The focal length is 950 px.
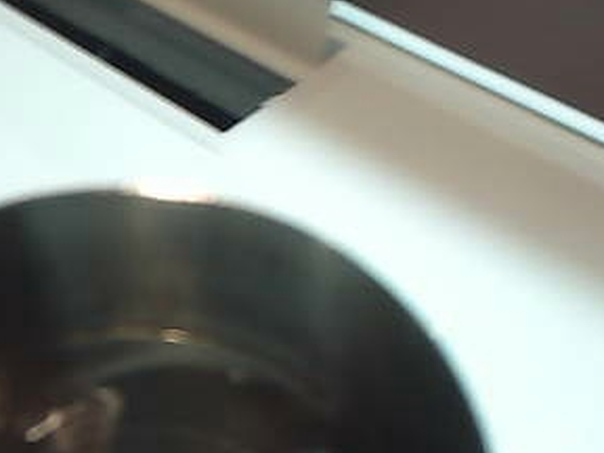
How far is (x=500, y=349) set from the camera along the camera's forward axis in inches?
17.67

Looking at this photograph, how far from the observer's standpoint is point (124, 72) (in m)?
0.588

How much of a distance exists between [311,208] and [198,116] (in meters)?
0.100

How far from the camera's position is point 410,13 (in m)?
0.579

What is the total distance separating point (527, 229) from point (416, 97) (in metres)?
0.122

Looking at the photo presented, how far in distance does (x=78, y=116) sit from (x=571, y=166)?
0.935 feet

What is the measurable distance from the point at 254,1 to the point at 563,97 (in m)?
0.201

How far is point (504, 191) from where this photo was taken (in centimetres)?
52.7

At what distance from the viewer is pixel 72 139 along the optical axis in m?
0.540

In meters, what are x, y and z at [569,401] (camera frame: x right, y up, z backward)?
(0.119, -0.078, -0.429)

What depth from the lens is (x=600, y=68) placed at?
0.516 meters

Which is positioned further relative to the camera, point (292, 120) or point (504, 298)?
point (292, 120)

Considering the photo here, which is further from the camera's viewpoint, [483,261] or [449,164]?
[449,164]

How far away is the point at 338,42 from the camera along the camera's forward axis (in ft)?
2.024

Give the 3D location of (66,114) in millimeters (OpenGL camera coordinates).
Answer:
(-138, 66, -556)

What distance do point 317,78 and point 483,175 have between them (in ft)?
0.410

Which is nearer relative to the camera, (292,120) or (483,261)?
(483,261)

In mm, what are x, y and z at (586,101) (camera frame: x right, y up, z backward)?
(157, 69, -535)

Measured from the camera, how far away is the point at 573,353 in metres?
0.449

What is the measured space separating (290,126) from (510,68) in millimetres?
131

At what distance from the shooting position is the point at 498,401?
0.427 metres
